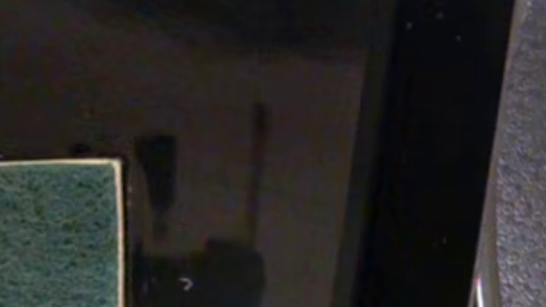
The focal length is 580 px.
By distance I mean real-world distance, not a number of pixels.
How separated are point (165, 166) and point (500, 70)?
85mm

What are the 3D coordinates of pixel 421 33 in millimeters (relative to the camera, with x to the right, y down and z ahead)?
(40, -33, 170)

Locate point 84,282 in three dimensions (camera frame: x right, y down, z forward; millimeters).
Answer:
(-37, 25, 108)

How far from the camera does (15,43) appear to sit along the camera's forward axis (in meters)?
0.146

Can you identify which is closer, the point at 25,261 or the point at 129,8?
the point at 25,261

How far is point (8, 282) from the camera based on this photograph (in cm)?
10.5

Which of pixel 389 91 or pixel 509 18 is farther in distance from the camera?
pixel 389 91

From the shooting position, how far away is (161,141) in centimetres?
15.5

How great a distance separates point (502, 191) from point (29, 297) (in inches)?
5.41

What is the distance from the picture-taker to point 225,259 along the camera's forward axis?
159mm

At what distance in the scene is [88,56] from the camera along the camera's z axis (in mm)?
151

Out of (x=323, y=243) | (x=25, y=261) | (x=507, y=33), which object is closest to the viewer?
(x=25, y=261)

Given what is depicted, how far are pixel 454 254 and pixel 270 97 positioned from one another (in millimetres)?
63

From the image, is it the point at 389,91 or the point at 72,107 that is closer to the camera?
the point at 72,107

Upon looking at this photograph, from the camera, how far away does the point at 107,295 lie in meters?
0.109

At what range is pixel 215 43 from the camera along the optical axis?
6.32 inches

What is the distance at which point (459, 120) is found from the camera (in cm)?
15.3

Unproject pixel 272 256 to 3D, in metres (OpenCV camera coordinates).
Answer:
(-0.001, 0.029, 0.162)

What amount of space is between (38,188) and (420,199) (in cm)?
9.9

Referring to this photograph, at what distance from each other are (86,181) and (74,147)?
0.042 m

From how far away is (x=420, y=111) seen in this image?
166 millimetres

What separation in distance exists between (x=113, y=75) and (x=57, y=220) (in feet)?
0.182

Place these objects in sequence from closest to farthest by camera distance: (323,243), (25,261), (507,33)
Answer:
(25,261)
(507,33)
(323,243)
